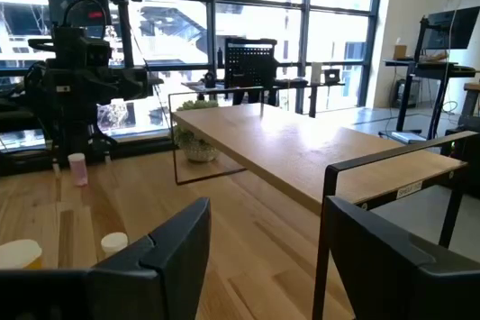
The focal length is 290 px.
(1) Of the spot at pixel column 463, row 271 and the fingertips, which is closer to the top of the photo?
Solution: The fingertips are nearer the top of the photo than the spot at pixel column 463, row 271.
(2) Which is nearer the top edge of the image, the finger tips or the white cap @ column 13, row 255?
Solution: The finger tips are closer to the top edge than the white cap @ column 13, row 255.
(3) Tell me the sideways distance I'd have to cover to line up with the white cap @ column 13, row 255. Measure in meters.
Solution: I'd say 0.237 m left.
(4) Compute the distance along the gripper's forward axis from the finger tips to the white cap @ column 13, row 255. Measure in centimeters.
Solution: 13.4 cm.
